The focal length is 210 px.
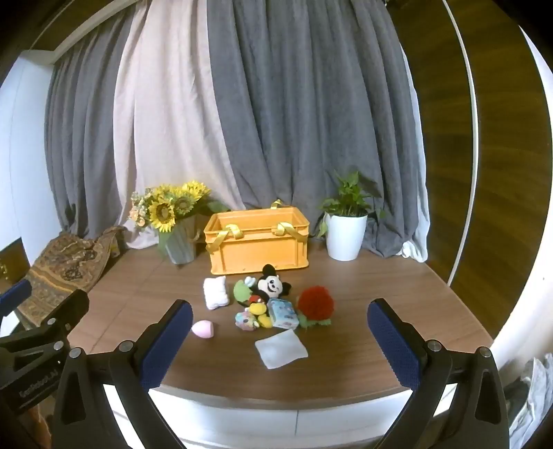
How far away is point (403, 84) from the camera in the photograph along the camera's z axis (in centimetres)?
45.6

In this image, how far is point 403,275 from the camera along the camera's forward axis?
0.562 m

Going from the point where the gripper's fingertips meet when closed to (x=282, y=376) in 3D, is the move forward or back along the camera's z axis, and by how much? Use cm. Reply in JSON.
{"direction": "forward", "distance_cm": 17.7}

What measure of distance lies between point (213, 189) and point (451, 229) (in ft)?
2.608

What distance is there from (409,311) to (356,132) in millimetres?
536

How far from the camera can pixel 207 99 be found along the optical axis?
62.5cm

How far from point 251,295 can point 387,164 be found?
544 mm

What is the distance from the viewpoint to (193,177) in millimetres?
715

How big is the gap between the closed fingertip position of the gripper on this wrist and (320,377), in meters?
0.270

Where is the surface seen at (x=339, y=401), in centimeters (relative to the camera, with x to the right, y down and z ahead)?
(9.6, 26.0, 25.4)

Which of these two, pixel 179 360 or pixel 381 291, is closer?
pixel 179 360

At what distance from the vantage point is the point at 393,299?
1.536ft

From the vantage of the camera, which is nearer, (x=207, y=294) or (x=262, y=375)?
(x=262, y=375)

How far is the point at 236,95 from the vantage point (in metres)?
0.572

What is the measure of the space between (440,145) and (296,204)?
539 mm

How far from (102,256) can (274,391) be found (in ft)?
2.538

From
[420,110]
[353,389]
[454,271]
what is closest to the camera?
[353,389]

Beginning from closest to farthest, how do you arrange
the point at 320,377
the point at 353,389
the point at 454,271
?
the point at 353,389
the point at 320,377
the point at 454,271

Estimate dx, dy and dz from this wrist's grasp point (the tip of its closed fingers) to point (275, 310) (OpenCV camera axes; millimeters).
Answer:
(-10, 110, 282)

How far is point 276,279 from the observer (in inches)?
19.57

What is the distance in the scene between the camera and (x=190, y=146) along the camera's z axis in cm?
66.0

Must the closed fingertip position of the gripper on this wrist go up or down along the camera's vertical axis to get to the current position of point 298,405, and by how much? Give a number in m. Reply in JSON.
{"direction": "down", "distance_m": 0.230}

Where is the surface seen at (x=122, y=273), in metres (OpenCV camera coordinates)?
(-0.565, 0.128, 0.606)

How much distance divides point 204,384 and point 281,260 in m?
0.402

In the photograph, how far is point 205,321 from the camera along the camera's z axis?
387 millimetres

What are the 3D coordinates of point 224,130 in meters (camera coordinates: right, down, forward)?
(-0.203, -0.394, 0.691)
